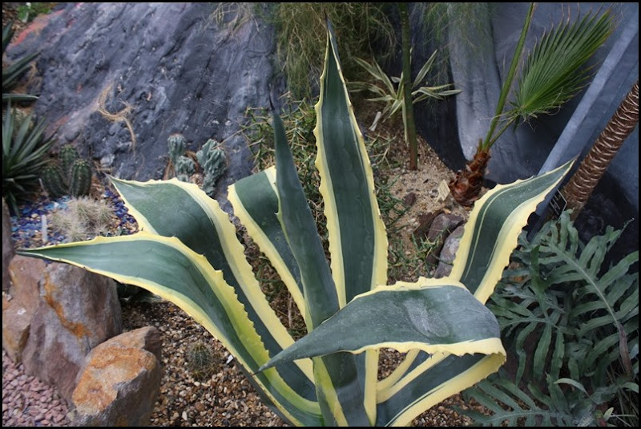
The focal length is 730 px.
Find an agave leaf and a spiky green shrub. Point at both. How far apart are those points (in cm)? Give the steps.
Agave leaf: at (404, 324), depth ~ 157.5 cm
Spiky green shrub: at (396, 87), depth ~ 332.4 cm
Difference across the image ~ 83.0 cm
Depth difference = 332.4 - 157.5 = 174.9 cm
Straight-line distance = sqrt(difference across the image**2 + depth difference**2) = sqrt(83.0**2 + 174.9**2) = 193.6 cm
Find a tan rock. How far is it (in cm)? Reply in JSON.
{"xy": [70, 324], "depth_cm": 239.4}
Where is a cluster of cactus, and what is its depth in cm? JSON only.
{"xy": [204, 160], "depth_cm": 310.1}
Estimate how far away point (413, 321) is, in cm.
159.7
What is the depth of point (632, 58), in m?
2.258
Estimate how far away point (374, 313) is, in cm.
156.4
